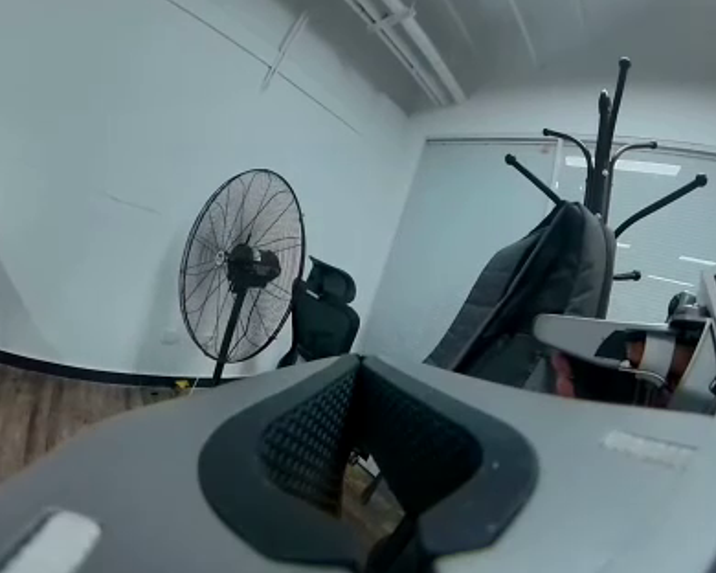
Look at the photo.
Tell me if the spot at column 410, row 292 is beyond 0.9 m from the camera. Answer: yes
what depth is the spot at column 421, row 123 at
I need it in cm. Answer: 206.1 cm
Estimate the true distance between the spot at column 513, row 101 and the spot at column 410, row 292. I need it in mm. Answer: 1598 mm
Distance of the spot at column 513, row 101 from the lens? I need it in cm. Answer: 155.9 cm
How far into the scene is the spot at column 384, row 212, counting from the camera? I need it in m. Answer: 2.143 m
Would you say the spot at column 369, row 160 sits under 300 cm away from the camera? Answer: yes
